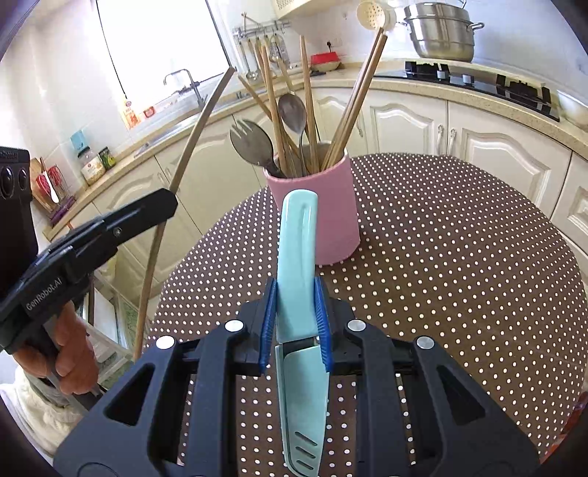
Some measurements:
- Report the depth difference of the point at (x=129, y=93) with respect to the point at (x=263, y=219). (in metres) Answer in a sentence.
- Measured from the camera, the point at (x=129, y=93) sits behind the point at (x=263, y=219) by 0.71m.
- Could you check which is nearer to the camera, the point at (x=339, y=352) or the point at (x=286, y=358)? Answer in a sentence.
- Between the point at (x=286, y=358) and the point at (x=339, y=352), the nearer to the camera turns out to be the point at (x=339, y=352).
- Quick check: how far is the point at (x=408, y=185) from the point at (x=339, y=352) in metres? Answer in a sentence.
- The direct distance between the point at (x=408, y=185) and the point at (x=339, y=352) works out to 0.32m.
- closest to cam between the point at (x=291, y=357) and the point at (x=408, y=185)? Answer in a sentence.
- Looking at the point at (x=291, y=357) and the point at (x=408, y=185), the camera sits closer to the point at (x=291, y=357).
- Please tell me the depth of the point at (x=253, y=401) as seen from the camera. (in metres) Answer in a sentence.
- The distance between the lens and the point at (x=253, y=401) is 0.16m.
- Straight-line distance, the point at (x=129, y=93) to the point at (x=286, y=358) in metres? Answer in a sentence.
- distance from the point at (x=129, y=93) to the point at (x=286, y=358) is roughly 1.83m
